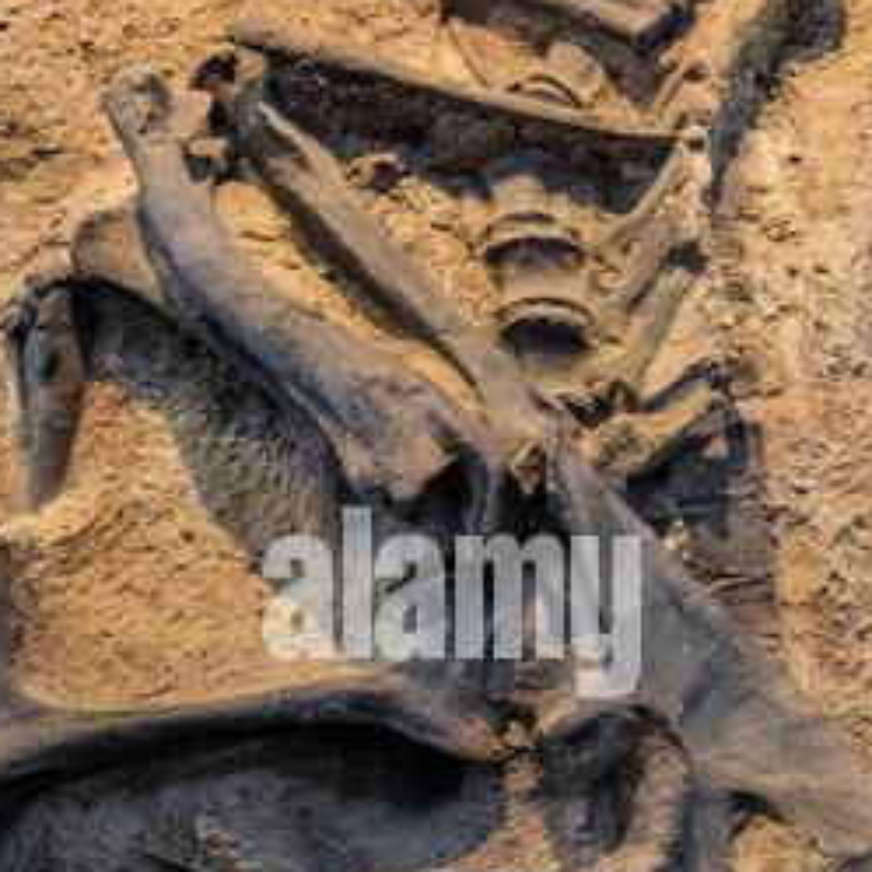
Question: Find the depth of the curved bone fragment at (274, 323). A rough figure will do.
Answer: That's 6 feet.

Question: I'd like the real length of the curved bone fragment at (274, 323), please. A rough figure will do.
Answer: It's 1 foot long.

Question: Sanity check: how long is the dark brown bone at (432, 106) really? A rough figure will do.
Answer: It measures roughly 1 foot.

Question: How far off is the dark brown bone at (432, 106) from the curved bone fragment at (274, 323)? A rough figure will do.
Answer: Roughly 1 foot.

